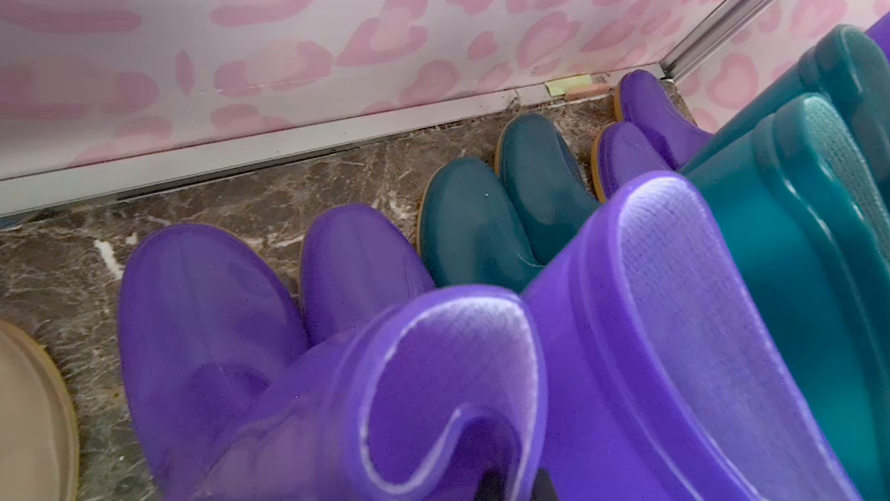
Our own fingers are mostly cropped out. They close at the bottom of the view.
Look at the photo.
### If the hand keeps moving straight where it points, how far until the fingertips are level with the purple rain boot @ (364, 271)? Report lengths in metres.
0.193 metres

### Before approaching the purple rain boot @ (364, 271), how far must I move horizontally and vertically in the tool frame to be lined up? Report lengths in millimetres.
95 millimetres to the left, 70 millimetres down

